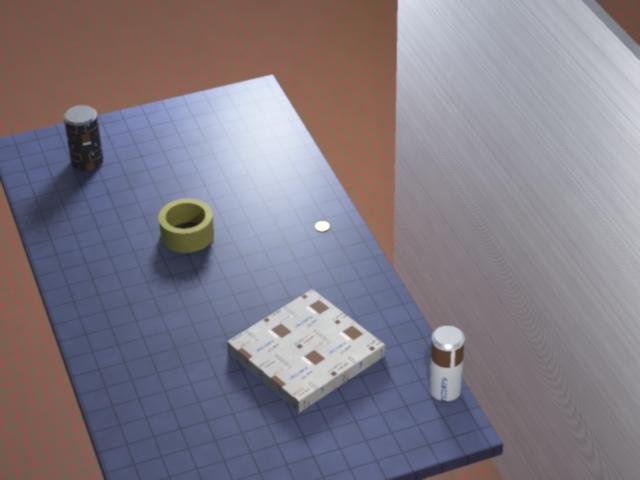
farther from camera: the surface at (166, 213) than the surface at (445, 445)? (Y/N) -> Y.
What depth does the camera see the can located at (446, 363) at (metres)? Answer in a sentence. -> I'd say 2.44 metres.
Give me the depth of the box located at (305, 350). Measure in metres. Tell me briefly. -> 2.56 metres from the camera.
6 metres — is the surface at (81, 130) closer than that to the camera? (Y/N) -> Y.
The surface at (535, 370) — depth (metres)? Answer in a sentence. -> Its depth is about 3.03 metres.
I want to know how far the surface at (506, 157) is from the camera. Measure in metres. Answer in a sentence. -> It's 2.89 metres away.
